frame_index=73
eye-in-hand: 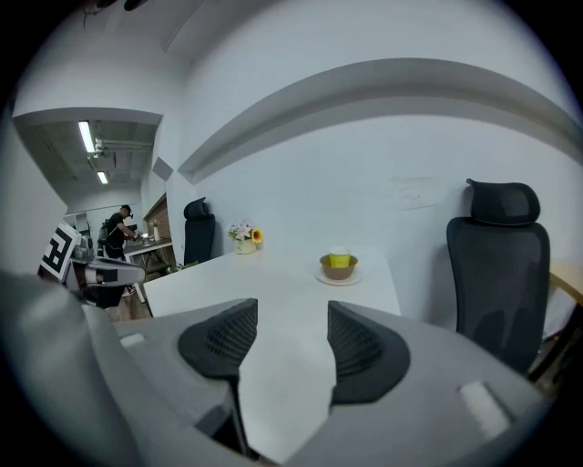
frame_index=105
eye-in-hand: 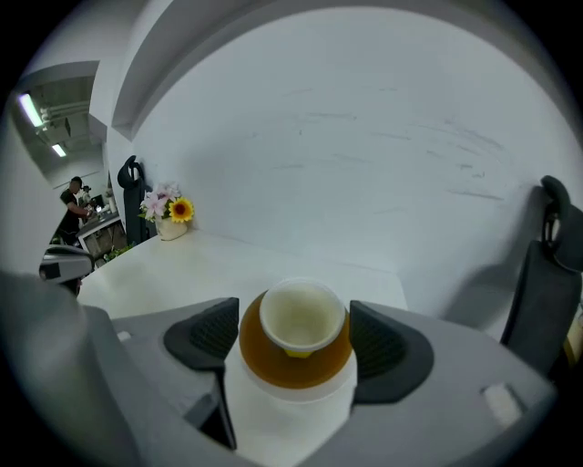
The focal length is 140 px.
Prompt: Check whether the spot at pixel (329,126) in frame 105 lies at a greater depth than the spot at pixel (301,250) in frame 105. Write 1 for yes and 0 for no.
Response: 0

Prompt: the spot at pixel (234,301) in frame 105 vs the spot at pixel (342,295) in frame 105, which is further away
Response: the spot at pixel (342,295) in frame 105

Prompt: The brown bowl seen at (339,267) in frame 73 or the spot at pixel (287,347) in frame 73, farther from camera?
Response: the brown bowl seen at (339,267) in frame 73

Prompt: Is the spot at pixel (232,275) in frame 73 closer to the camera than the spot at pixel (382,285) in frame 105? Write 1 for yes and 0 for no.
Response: 0

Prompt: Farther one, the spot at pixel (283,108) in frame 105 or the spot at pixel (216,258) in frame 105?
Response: the spot at pixel (216,258) in frame 105

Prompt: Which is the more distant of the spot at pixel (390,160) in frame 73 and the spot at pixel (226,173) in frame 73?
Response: the spot at pixel (226,173) in frame 73

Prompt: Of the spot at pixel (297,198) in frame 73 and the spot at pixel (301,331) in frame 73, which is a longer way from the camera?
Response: the spot at pixel (297,198) in frame 73

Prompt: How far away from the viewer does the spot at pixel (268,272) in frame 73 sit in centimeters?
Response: ~49 centimeters

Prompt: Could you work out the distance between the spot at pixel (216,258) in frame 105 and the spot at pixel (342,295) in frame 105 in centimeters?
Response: ~29 centimeters

